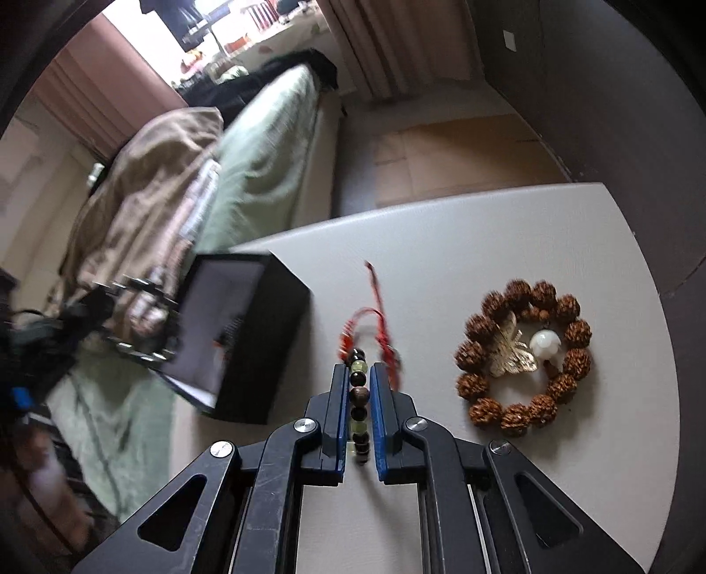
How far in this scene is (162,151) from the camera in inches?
15.64

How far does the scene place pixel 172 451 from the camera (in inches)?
8.03

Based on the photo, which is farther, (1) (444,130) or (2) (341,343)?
(1) (444,130)

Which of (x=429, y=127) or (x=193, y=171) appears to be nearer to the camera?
(x=193, y=171)

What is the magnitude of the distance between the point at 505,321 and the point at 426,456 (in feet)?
0.372

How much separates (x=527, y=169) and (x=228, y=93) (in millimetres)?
1090

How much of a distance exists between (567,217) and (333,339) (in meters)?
0.210

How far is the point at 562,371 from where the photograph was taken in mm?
120

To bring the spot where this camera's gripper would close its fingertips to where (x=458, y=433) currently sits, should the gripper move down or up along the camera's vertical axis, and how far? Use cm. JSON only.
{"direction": "down", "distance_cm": 4.0}

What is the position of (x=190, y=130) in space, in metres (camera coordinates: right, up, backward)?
(-0.376, 0.393, -0.437)

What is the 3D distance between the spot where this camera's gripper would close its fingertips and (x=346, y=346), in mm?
60

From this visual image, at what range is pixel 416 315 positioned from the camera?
18.2 centimetres

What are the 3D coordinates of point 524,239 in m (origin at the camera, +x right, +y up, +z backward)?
(0.124, 0.047, -0.170)

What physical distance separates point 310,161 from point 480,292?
26.21 inches

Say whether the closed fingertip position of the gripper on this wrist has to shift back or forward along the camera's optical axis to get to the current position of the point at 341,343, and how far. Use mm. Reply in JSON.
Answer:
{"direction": "forward", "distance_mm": 64}

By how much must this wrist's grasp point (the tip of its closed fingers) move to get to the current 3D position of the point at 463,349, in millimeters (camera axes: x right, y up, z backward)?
(59, 11, -16)

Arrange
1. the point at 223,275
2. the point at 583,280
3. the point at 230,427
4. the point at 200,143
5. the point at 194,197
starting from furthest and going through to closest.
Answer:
1. the point at 200,143
2. the point at 194,197
3. the point at 223,275
4. the point at 230,427
5. the point at 583,280

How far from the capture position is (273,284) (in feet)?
0.592

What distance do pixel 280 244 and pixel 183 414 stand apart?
204 mm

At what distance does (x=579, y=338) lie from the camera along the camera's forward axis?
4.62 inches

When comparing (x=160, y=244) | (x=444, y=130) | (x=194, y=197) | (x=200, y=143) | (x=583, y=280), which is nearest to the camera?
(x=583, y=280)

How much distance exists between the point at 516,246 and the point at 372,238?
0.384ft

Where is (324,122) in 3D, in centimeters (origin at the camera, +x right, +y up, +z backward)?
(-11.9, 66.3, -82.9)

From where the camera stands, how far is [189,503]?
0.045 meters

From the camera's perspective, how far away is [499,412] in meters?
0.123

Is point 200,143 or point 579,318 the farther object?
point 200,143

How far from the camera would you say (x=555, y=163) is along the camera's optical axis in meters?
0.671
